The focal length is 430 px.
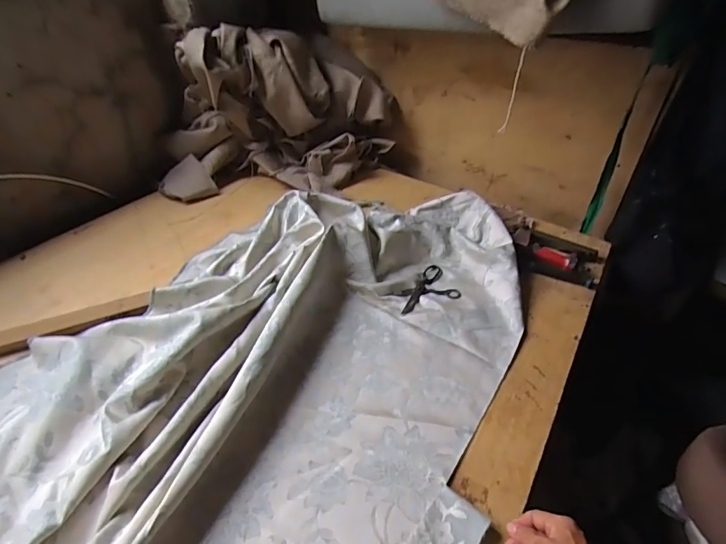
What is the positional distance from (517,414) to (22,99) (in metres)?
1.306

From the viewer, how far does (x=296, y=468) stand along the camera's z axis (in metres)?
0.682

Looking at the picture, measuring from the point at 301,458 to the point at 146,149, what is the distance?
110.2cm

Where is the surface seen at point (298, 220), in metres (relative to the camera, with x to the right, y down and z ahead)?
(-0.154, -0.122, 1.020)

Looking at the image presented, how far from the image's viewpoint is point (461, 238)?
1.112 meters

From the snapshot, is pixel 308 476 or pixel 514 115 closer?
pixel 308 476

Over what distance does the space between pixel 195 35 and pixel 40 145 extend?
1.604ft

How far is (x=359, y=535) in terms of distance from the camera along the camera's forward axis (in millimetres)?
615

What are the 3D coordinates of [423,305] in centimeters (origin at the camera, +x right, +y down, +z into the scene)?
(13.7, 7.5, 96.8)

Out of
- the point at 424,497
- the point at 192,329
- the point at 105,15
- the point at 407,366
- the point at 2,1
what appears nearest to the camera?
the point at 424,497

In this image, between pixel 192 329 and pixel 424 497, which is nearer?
pixel 424 497

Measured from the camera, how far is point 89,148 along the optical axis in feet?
3.932

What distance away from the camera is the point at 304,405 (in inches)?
30.08

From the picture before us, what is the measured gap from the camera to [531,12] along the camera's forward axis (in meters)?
0.854

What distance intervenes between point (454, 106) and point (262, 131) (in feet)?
1.995

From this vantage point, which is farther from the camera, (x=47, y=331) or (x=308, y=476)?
(x=47, y=331)

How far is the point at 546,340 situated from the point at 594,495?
0.841m

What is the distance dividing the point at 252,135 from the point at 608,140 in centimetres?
102.3

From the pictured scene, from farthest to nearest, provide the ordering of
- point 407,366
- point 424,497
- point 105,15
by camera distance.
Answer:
point 105,15, point 407,366, point 424,497

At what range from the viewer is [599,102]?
1107 millimetres

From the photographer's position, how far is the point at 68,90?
1109 mm

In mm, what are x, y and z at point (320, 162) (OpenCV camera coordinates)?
(-132, -343, 1342)

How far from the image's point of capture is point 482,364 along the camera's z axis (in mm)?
859
